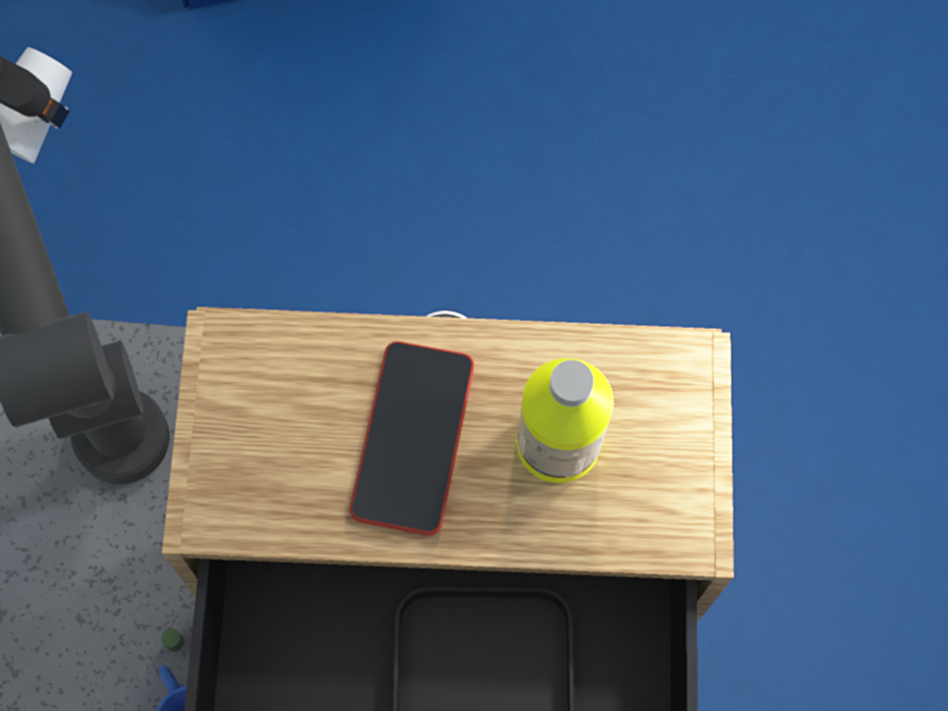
The bottle at [563, 420] lies at roughly 1.13 meters from the camera.
Along the camera's viewing axis, the cap at [172, 640] is 1.74 meters out.
The phone at [412, 438] appears at a camera distance of 1.24 meters.
Of the spot at [465, 562] and the spot at [184, 619], the one farther from the camera is the spot at [184, 619].
The spot at [905, 65] has a depth from the camera of 3.05 meters.
